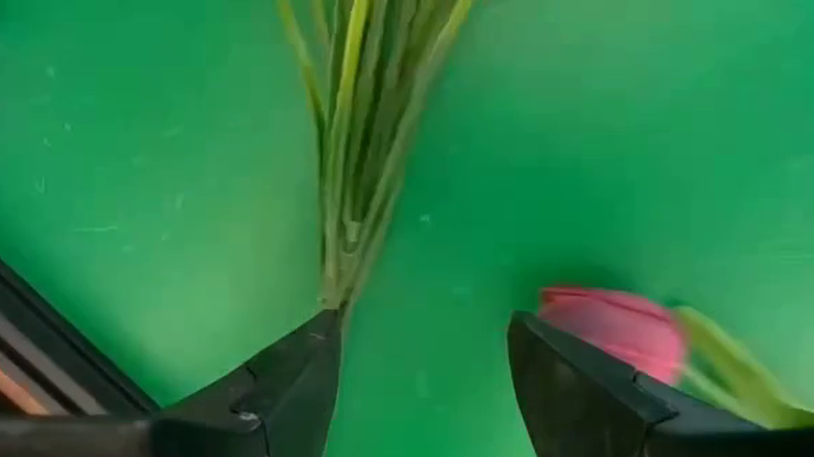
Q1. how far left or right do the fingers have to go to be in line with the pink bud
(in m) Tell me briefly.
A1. My estimate is 0.056 meters right.

